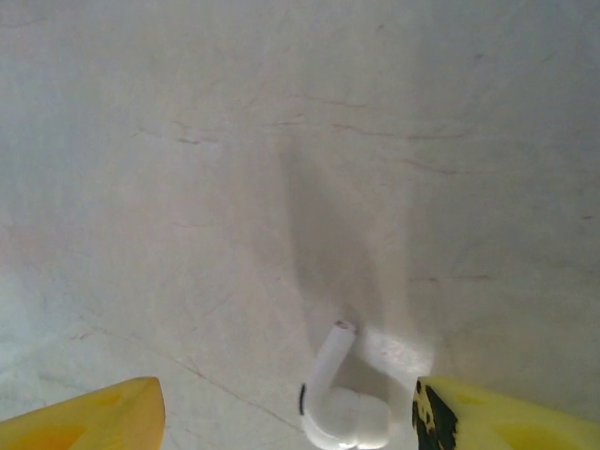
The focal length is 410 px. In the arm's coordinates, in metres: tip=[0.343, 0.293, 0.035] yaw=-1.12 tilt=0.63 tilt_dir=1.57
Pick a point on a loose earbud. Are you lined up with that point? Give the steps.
Loose earbud: at (340, 415)
Where the gripper would land, going straight down: (310, 378)
Error right in the image ≈ 0.008 m
Error up in the image ≈ -0.007 m
Image right, in the arm's axes = (cos(yaw), sin(yaw)) = (cos(-1.12), sin(-1.12)) = (0.436, -0.900)
Image up, in the arm's axes = (-sin(yaw), cos(yaw)) = (0.900, 0.436)
Move = error right * image right + error up * image up = 0.008 * (0.436, -0.900) + (-0.007) * (0.900, 0.436) = (-0.003, -0.010) m
Goal = tip + move = (0.343, 0.293) + (-0.003, -0.010) = (0.340, 0.283) m
Distance to move = sqrt((-0.003)^2 + (-0.010)^2) = 0.010 m
Lined up (within 0.02 m)? 0.010 < 0.02, so yes
